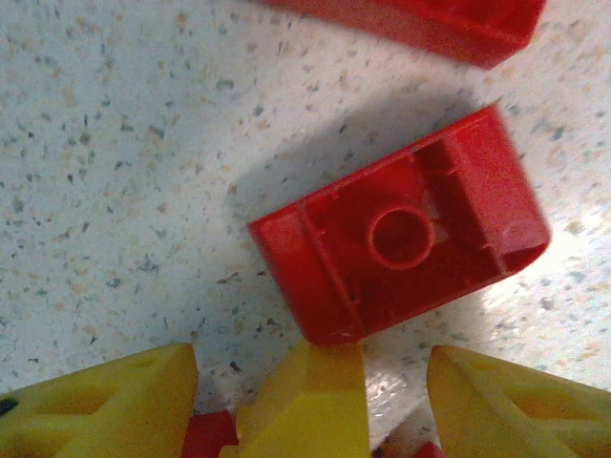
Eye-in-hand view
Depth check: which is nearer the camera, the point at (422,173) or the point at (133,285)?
the point at (422,173)
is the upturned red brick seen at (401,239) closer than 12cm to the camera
yes
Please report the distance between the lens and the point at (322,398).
7.1cm
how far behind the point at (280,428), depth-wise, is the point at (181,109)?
2.2cm
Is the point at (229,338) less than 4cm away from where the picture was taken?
no
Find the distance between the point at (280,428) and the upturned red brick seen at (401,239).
4.6cm
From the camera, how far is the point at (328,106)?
9.2cm
